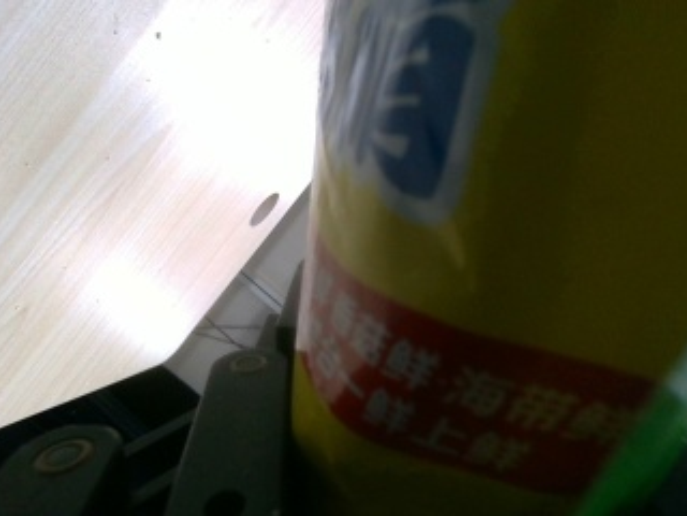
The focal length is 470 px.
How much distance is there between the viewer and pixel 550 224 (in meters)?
0.047

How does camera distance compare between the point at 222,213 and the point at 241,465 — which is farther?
the point at 222,213

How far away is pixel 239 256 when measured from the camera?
0.522 m

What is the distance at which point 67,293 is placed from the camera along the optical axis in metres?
0.297

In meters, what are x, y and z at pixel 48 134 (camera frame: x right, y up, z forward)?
(-0.135, 0.056, 0.216)

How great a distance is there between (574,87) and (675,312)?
27mm

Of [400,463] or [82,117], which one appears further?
[82,117]

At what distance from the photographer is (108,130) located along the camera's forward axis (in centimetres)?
24.4

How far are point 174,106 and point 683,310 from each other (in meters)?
0.276

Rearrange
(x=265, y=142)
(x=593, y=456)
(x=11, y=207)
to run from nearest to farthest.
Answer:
1. (x=593, y=456)
2. (x=11, y=207)
3. (x=265, y=142)

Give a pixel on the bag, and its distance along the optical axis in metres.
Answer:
[548, 267], 0.048 metres

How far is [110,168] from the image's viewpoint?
0.856 ft

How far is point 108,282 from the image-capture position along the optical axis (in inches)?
12.97

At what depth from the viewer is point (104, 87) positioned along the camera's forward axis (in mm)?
225

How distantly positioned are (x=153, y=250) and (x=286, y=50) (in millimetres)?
176

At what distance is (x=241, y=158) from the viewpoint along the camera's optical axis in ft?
1.233

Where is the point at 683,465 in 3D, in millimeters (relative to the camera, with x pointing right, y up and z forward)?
(47, -28, 62)

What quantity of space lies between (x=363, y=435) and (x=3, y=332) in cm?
28.7
